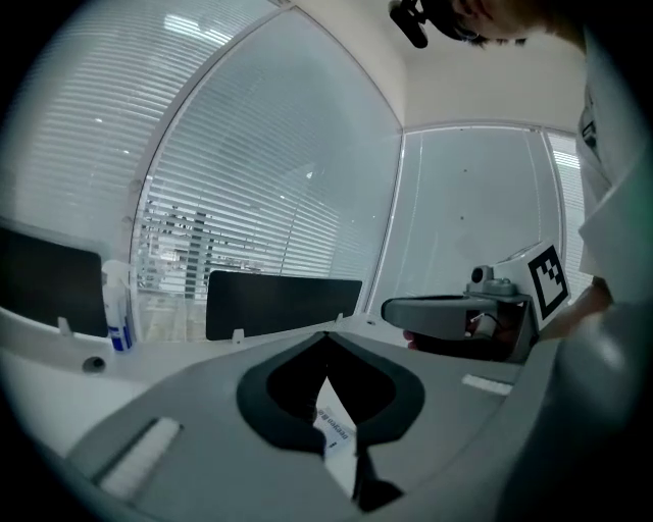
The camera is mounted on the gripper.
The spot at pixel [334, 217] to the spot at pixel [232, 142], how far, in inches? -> 18.9 inches
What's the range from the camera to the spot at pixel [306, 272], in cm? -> 63.0 centimeters
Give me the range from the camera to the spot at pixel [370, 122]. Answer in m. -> 0.711 meters
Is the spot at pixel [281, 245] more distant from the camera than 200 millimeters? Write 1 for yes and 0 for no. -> 1
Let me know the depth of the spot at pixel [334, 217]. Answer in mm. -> 676 millimeters
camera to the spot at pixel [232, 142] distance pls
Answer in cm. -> 33.6 centimeters
